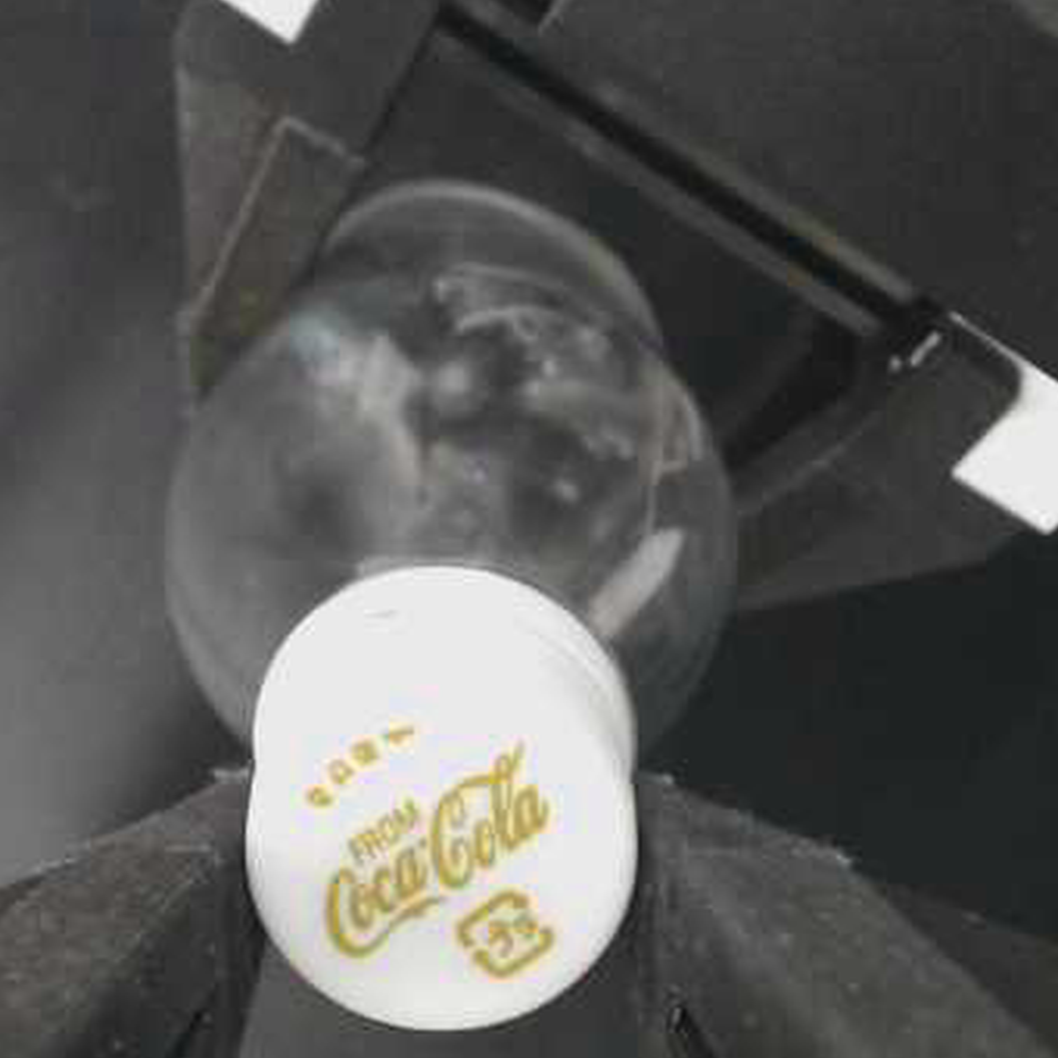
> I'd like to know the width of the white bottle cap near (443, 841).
2.6 centimetres
